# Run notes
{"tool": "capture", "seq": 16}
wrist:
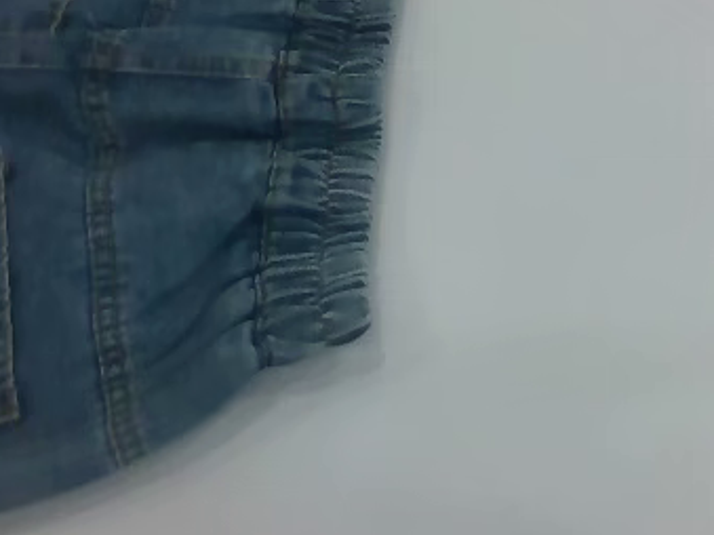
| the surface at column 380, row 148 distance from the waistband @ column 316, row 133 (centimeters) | 2.6 |
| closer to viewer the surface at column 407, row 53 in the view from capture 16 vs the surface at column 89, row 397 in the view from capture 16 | surface at column 89, row 397 in the view from capture 16 |
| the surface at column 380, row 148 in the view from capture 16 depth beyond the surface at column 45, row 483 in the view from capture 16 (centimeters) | 7.2 |
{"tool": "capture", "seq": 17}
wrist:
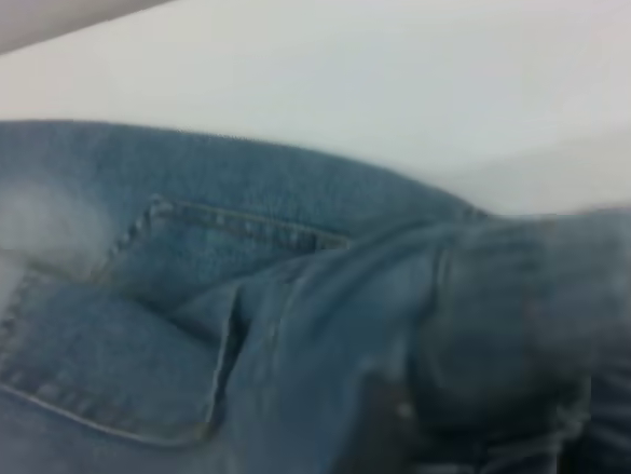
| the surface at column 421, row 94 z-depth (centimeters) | 25.0 |
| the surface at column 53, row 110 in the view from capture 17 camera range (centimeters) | 35.9 |
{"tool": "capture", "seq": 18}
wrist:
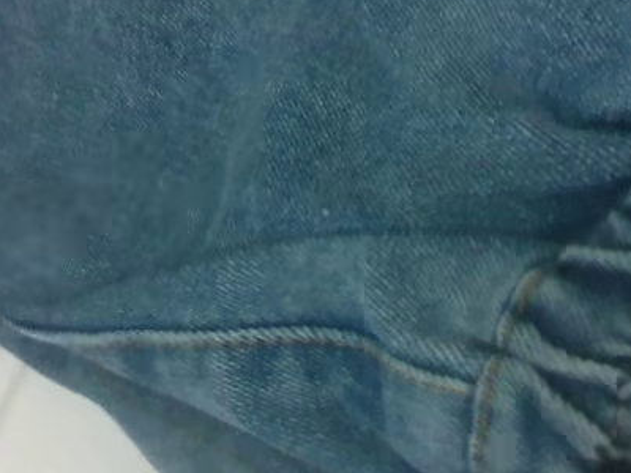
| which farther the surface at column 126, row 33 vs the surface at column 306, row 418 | surface at column 126, row 33 |
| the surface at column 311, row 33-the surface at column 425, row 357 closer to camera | surface at column 425, row 357 |
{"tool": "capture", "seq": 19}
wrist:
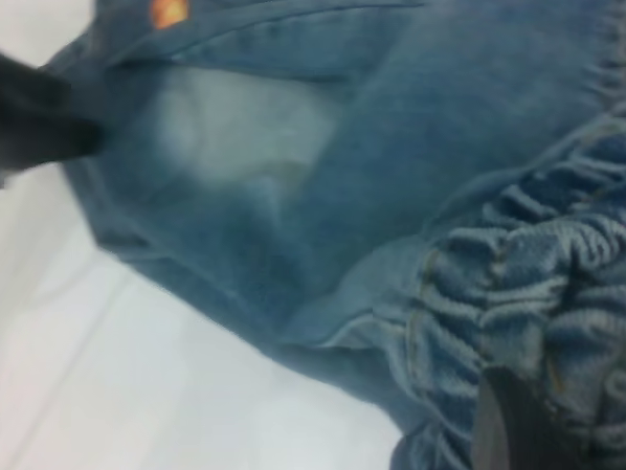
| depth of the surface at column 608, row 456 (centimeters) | 10.5 |
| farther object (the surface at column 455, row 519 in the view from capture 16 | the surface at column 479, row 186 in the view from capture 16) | surface at column 479, row 186 in the view from capture 16 |
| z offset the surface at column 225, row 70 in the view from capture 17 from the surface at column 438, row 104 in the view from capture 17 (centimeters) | 6.0 |
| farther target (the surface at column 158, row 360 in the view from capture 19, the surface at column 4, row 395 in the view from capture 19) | surface at column 4, row 395 in the view from capture 19 |
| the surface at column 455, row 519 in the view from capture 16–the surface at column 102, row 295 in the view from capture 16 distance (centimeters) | 15.4 |
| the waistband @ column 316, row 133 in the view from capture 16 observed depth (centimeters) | 50.8 |
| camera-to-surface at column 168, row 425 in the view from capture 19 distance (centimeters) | 37.1 |
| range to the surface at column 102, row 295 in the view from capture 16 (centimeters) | 47.5 |
